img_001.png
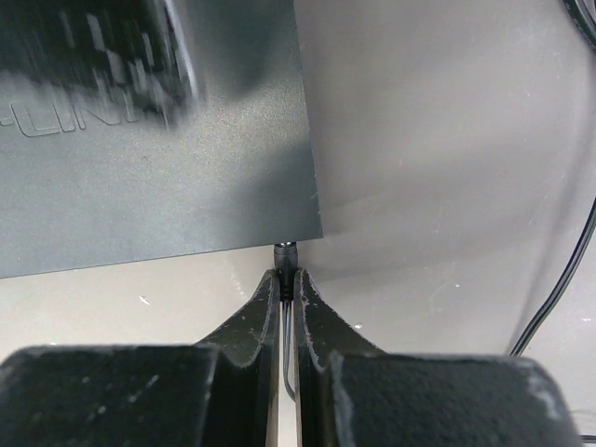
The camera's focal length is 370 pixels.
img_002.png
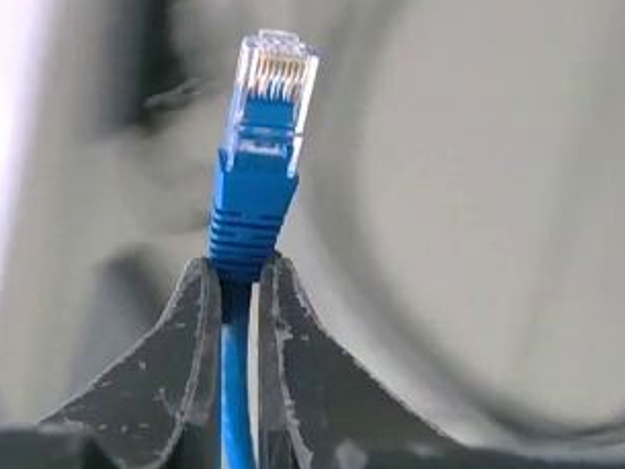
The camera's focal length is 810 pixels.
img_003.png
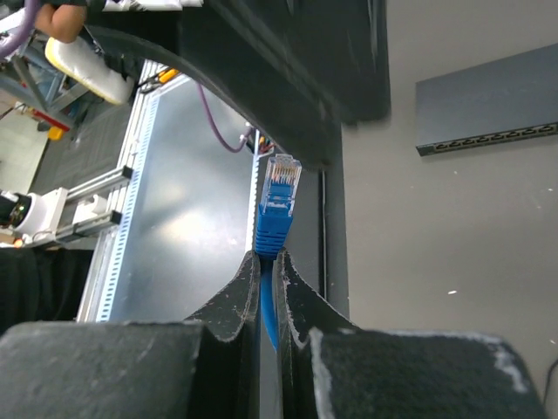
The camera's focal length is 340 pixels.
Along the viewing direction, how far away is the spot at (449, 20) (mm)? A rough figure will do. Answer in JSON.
{"value_mm": 488}
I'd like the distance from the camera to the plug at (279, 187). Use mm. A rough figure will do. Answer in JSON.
{"value_mm": 127}
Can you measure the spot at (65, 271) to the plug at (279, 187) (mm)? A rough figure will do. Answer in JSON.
{"value_mm": 1025}
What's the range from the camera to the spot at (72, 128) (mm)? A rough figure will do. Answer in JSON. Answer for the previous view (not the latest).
{"value_mm": 701}
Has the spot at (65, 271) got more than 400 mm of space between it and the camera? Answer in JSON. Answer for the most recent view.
{"value": true}
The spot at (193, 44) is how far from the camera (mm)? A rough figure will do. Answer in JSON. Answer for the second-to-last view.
{"value_mm": 518}
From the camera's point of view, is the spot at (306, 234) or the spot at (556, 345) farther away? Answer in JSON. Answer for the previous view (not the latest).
{"value": "spot at (306, 234)"}
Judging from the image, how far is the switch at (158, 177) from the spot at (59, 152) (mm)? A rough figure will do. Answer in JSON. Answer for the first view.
{"value_mm": 30}
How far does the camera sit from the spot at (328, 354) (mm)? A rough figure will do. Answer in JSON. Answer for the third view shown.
{"value_mm": 32}
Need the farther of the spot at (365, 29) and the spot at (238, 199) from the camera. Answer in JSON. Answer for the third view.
{"value": "spot at (238, 199)"}
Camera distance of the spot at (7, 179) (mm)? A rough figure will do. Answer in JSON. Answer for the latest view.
{"value_mm": 3598}
